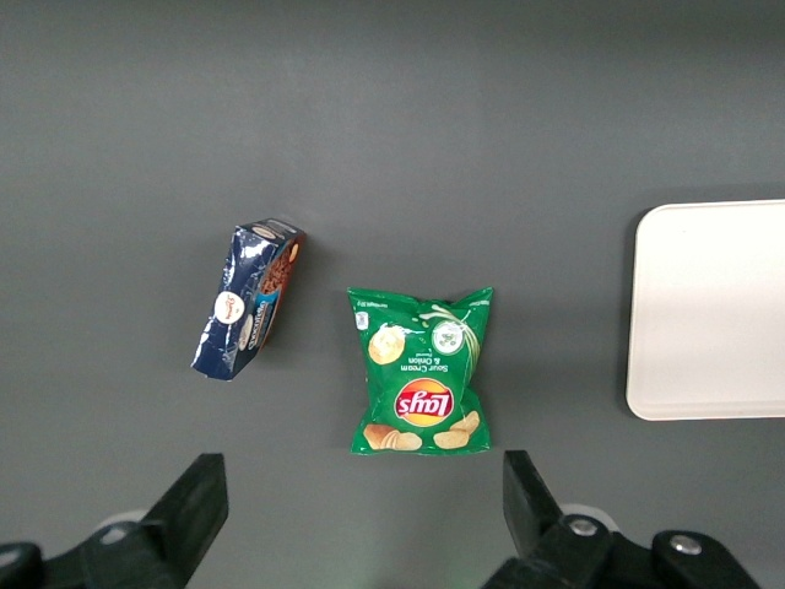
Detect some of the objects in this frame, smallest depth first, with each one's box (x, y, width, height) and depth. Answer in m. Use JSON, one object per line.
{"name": "green chip bag", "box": [348, 287, 145, 168], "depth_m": 0.515}
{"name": "white plastic tray", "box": [627, 200, 158, 220], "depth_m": 0.564}

